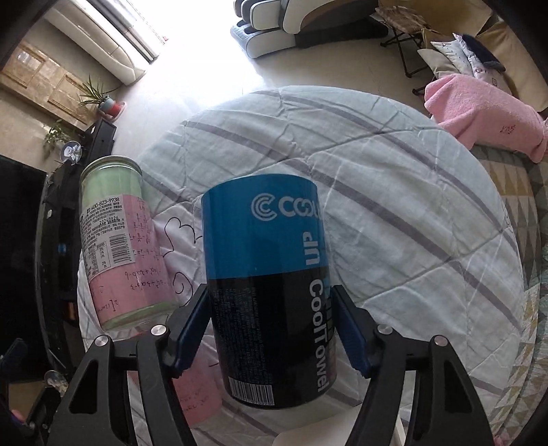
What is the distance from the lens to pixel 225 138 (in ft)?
0.555

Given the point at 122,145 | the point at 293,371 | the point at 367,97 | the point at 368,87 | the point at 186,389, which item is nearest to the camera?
the point at 293,371

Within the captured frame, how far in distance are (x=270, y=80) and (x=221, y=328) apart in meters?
1.361

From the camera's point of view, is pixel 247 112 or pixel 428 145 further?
pixel 247 112

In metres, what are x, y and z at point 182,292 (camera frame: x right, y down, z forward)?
(-0.070, 0.046, 0.155)

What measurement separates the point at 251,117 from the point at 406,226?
0.506 feet

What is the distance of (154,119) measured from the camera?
1209 mm

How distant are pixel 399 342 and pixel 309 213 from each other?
2.74 inches

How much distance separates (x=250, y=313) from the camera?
0.277 feet

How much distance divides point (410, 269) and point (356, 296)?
0.146ft

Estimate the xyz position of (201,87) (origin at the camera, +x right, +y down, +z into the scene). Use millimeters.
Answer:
(-473, -1018, 1151)

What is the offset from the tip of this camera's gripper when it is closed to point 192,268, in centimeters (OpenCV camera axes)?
(-6.3, -1.0, 3.0)

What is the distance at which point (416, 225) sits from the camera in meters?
0.125

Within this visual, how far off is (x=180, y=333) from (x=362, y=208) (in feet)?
0.432

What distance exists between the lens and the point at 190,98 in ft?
3.791

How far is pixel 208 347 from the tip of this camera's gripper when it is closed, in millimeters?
73

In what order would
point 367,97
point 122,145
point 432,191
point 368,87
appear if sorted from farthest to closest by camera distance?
point 122,145 > point 368,87 > point 367,97 > point 432,191

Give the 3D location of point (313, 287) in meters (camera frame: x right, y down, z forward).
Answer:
(0.019, 0.023, 0.090)

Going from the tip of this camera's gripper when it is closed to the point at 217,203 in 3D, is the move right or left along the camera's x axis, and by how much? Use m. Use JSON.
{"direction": "left", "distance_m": 0.026}

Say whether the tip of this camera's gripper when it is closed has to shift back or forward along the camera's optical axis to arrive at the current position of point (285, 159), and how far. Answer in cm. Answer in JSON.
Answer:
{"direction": "forward", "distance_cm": 2.5}

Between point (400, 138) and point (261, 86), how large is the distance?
122.2cm

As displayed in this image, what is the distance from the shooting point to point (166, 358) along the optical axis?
6.2cm

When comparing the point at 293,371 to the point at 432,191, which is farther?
the point at 432,191

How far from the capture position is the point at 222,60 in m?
1.163

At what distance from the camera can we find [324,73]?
96.5 cm

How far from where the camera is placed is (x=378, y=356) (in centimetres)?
6.2
